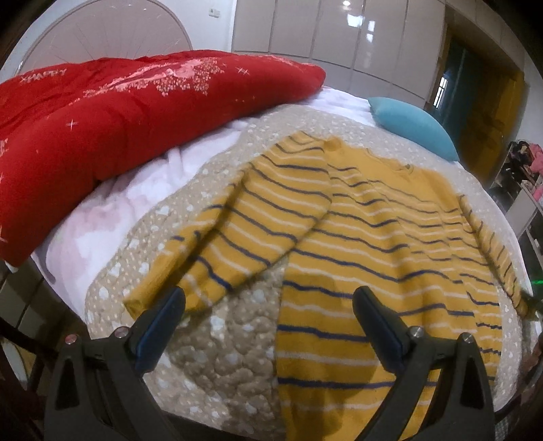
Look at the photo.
farther item, the surface at (211, 318) vs the surface at (370, 270) = The surface at (370, 270)
3D distance between the surface at (385, 191) and the surface at (252, 169) = 22.6 centimeters
the surface at (252, 169) distance to camera = 28.8 centimeters
